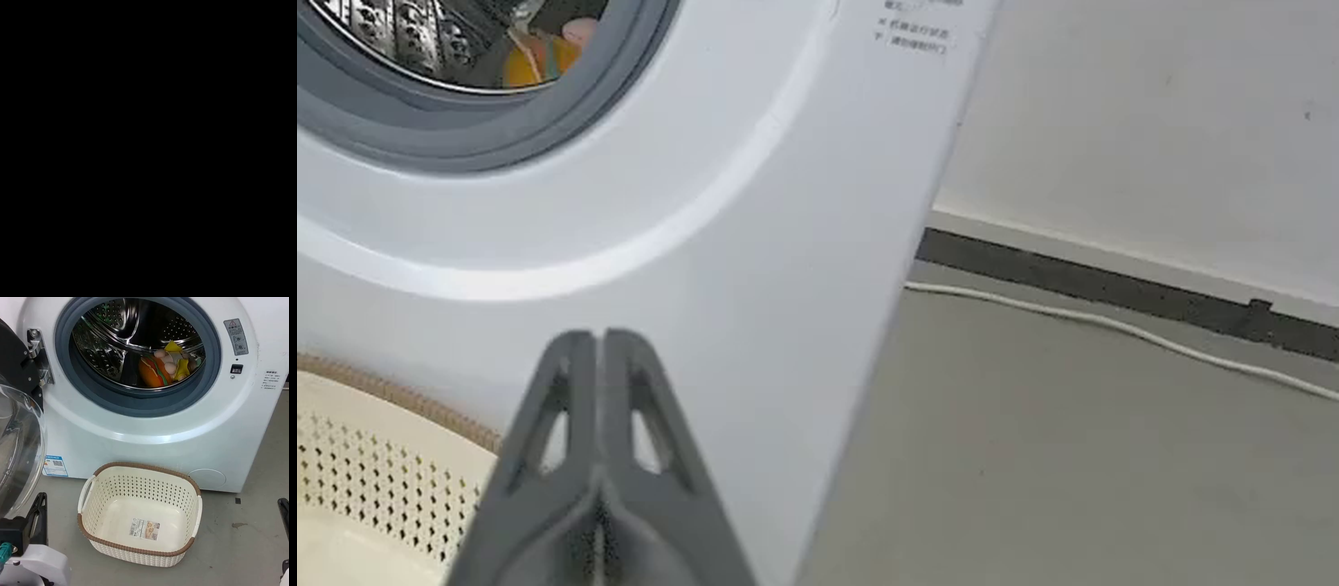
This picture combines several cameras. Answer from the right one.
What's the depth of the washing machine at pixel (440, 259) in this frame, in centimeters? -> 52.7cm.
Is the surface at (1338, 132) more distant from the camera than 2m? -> No.
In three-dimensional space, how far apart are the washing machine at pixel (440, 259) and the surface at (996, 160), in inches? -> 26.0in.
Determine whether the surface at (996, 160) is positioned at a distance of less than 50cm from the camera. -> No.
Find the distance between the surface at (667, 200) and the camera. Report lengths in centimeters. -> 47.6cm.
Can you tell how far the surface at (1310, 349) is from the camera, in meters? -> 1.079m.
